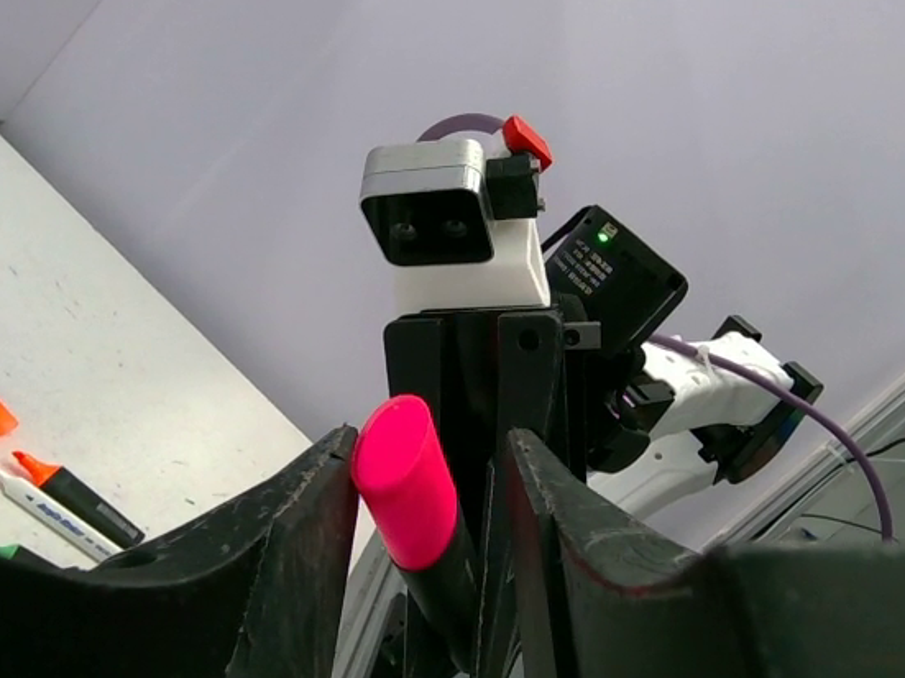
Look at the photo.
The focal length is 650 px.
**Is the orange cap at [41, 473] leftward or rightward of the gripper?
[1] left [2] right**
1

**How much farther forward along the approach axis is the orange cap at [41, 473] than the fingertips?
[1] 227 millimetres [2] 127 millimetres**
2

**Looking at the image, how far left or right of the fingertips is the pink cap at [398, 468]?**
Left by 6 millimetres

